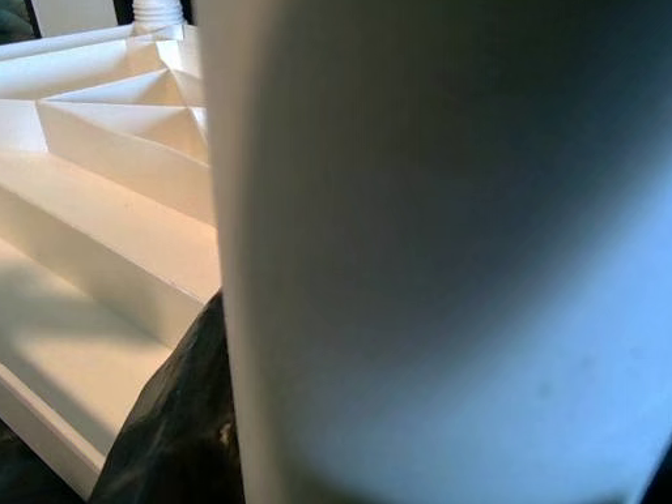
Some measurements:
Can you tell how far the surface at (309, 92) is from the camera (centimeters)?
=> Around 4.5 cm.
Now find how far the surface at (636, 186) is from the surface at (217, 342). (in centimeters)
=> approx 5.0 cm
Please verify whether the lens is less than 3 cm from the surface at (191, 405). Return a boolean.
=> false
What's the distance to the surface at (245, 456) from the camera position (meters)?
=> Its depth is about 0.063 m.
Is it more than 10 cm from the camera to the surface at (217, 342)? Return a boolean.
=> false
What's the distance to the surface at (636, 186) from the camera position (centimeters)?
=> It's 4.5 cm away.
